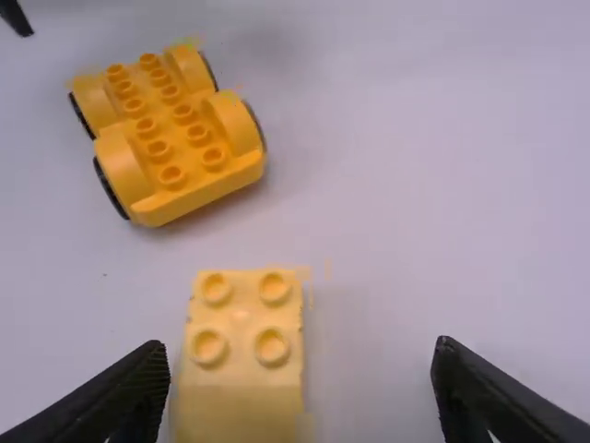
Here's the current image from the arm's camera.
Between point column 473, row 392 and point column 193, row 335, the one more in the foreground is point column 473, row 392.
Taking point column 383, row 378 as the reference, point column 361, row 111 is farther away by 7.3 centimetres.
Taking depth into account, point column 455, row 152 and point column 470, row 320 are 7.9 centimetres apart.
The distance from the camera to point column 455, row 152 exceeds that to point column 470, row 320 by 4.4 centimetres.
